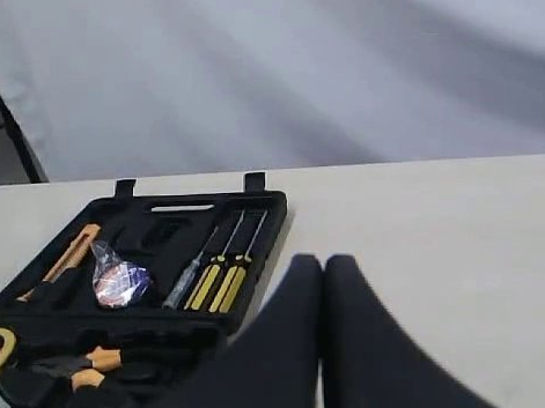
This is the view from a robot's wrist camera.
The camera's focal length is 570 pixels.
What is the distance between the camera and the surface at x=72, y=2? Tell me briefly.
Maybe 999 mm.
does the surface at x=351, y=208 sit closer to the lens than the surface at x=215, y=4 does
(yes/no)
yes
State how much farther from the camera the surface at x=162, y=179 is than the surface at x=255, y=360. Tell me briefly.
790 mm, approximately.
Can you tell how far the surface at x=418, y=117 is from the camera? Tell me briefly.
Maybe 999 mm.
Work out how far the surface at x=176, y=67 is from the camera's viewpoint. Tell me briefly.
It's 1034 mm away.
